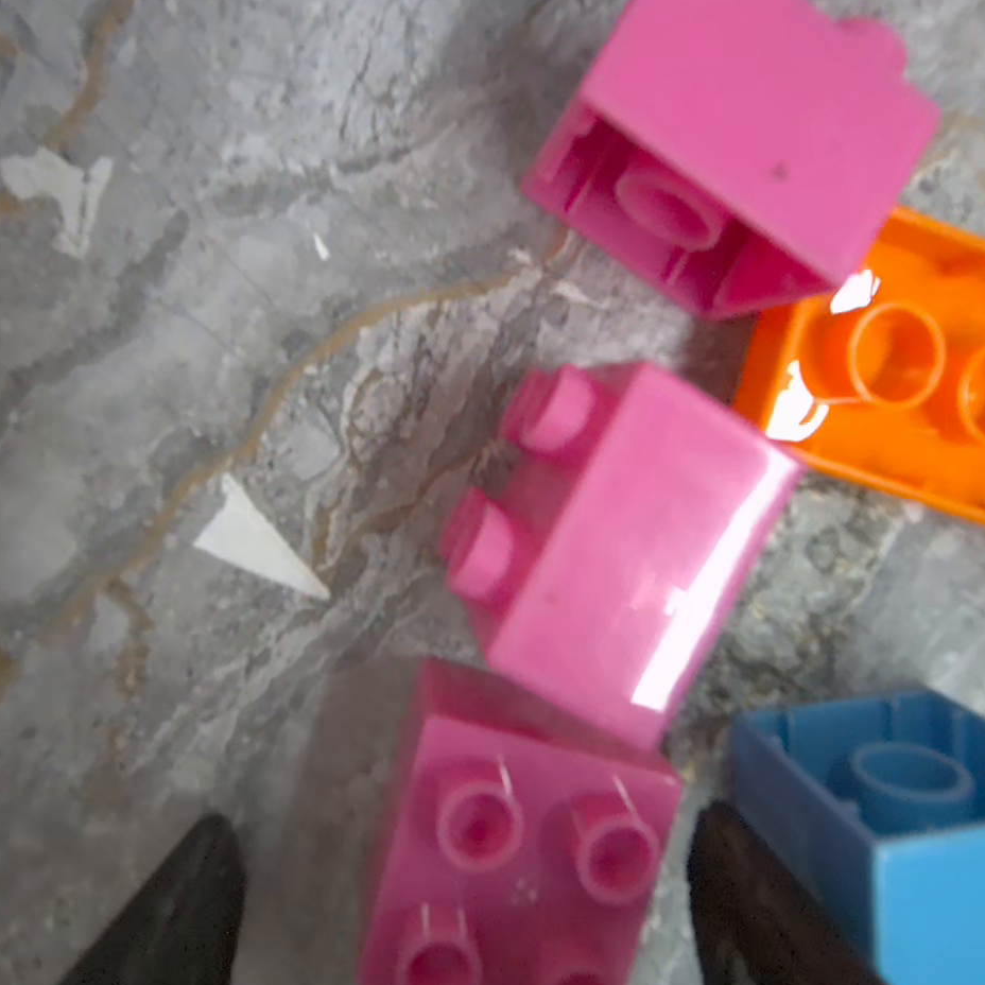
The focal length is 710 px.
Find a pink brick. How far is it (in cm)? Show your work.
Pixel: (514, 876)
Edges: (381, 824), (652, 893)
Apparent size = sqrt((652 - 381)**2 + (893 - 824)**2) = 280 px
Real size ~ 3.1 cm
Distance = focal length * real size / apparent size = 710 * 3.1 / 280 = 7.9 cm
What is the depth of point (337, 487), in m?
0.097
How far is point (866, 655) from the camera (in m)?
0.106
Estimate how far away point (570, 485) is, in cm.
6.9
